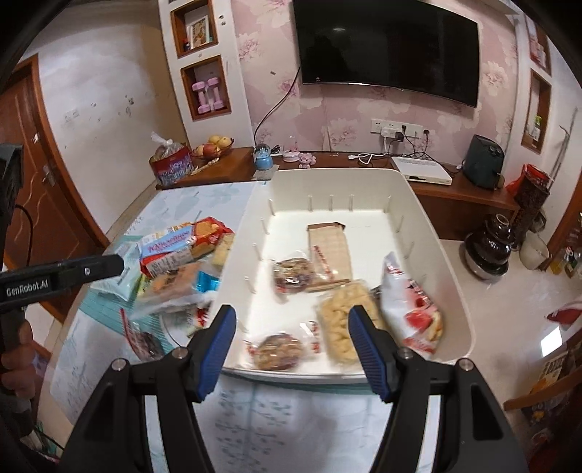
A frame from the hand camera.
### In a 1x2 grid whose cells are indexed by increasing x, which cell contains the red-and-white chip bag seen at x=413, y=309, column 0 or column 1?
Column 1

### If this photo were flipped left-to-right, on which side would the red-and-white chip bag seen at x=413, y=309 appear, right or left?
Left

